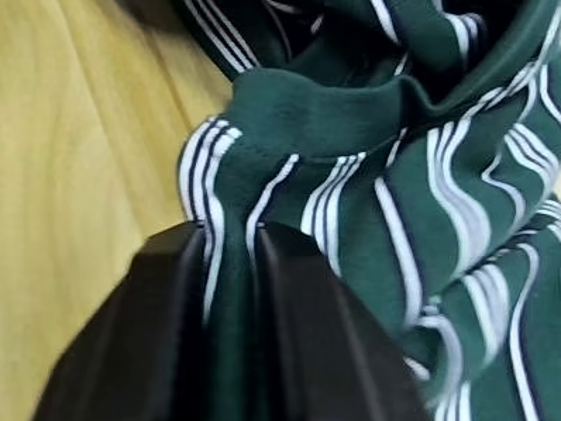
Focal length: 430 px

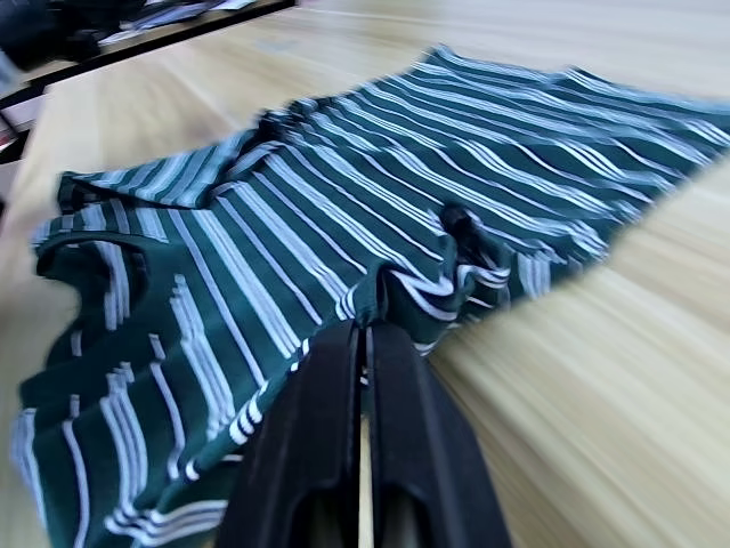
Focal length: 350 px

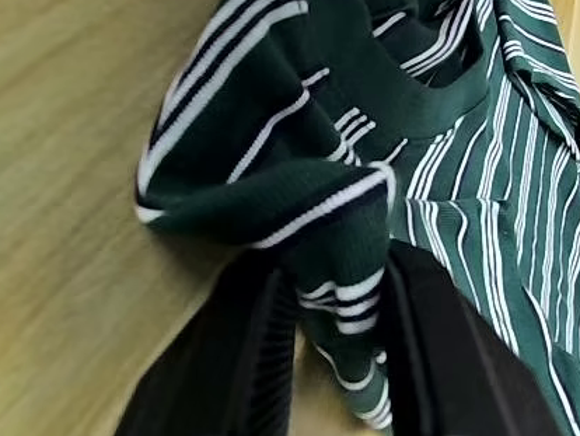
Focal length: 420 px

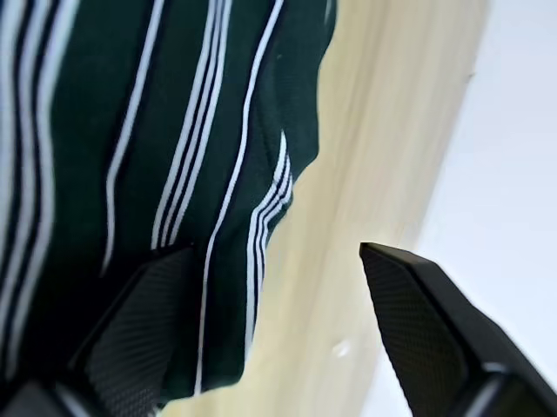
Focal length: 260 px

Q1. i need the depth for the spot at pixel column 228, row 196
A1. around 11 cm

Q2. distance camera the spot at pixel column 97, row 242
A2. around 7 cm

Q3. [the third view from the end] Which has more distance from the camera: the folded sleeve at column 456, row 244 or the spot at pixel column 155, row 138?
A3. the spot at pixel column 155, row 138

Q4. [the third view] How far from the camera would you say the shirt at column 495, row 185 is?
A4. around 18 cm

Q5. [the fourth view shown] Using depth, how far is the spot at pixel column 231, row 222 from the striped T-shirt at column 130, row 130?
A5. around 5 cm

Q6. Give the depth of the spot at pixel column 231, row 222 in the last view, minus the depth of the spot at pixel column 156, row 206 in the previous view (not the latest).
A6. 3 cm

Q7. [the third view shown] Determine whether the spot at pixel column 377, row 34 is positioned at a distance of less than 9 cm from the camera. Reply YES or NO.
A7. NO

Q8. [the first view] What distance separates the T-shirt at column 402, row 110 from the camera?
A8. around 12 cm

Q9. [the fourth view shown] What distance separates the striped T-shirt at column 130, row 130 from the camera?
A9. around 7 cm

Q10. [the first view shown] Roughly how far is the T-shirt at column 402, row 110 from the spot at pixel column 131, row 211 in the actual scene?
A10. around 8 cm

